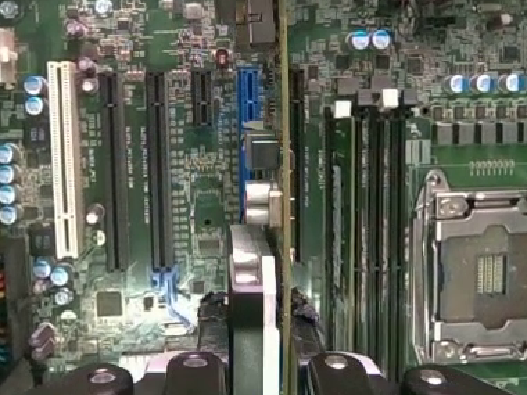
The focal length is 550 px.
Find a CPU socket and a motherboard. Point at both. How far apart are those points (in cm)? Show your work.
CPU socket: pixel (487, 276), depth ≈ 26.1 cm
Motherboard: pixel (481, 117), depth ≈ 25.6 cm
Offset across the image ≈ 7.7 cm
Depth offset = 26.1 - 25.6 = 0.5 cm
Distance = √(offset across the image² + depth offset²) = √(7.7² + 0.5²) = 7.7 cm
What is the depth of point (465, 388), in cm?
9.6
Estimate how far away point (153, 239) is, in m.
0.253
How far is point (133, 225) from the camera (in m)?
0.253
